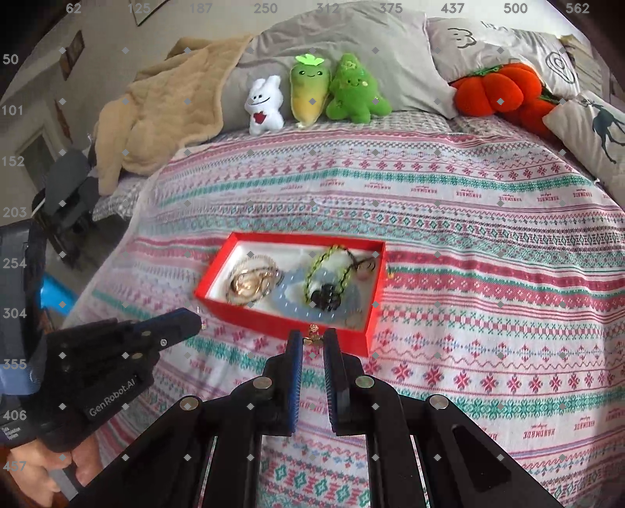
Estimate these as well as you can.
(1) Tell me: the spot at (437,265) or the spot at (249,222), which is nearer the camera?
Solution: spot at (437,265)
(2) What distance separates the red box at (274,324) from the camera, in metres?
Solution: 0.209
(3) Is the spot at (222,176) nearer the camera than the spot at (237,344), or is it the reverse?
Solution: spot at (237,344)
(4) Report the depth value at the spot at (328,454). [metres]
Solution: 0.157
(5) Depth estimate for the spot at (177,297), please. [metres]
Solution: 0.291
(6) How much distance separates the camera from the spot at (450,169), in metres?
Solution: 0.308
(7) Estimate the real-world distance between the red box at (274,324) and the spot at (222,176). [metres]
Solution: 0.398
